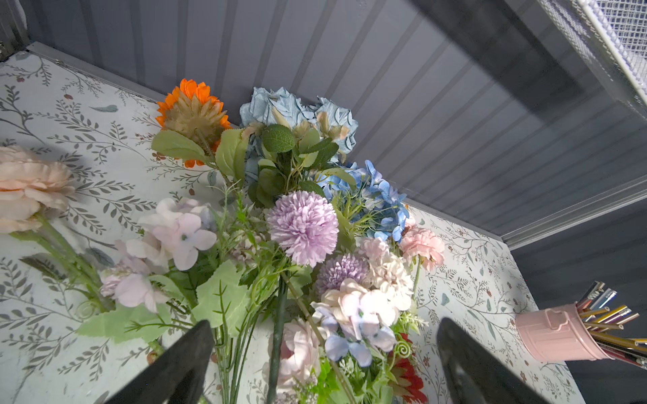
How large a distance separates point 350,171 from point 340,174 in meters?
0.054

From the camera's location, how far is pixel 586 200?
2.009ft

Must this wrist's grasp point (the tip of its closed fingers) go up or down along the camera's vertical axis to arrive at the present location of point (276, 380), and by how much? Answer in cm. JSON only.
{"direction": "down", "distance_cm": 8.2}

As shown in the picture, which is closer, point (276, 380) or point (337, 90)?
point (276, 380)

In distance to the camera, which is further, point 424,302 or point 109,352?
point 424,302

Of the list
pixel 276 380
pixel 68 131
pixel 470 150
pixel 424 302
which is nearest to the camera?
pixel 276 380

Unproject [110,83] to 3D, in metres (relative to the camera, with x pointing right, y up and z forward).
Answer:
(-0.318, 0.165, 0.336)

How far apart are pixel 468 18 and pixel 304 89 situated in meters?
0.249

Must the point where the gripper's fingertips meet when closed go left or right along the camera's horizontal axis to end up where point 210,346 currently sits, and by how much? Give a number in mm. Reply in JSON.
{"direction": "left", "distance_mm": 46}

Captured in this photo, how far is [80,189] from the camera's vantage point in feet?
0.820

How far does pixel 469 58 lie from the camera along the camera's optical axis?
0.348 metres

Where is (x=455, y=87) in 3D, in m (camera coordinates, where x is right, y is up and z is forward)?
(0.222, 0.181, 0.382)

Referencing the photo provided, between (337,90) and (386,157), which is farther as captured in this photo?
(386,157)

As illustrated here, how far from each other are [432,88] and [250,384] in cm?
46.7

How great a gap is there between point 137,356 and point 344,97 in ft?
1.363

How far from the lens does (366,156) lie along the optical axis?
0.501 meters

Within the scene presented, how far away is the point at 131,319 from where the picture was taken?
19.4cm

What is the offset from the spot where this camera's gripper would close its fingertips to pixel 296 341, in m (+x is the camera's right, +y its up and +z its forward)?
(-0.022, -0.058, 0.095)

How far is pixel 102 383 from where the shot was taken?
0.191 metres

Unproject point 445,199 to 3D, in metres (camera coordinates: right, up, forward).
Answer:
(0.332, 0.006, 0.618)

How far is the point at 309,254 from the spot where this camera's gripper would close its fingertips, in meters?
0.092

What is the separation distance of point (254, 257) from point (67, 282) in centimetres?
17.5

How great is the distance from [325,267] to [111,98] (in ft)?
1.226

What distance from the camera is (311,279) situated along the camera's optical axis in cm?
25.8

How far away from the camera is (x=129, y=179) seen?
0.919ft

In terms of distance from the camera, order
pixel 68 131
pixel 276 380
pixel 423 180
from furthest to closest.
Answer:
1. pixel 423 180
2. pixel 68 131
3. pixel 276 380

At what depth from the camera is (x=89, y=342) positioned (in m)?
0.199
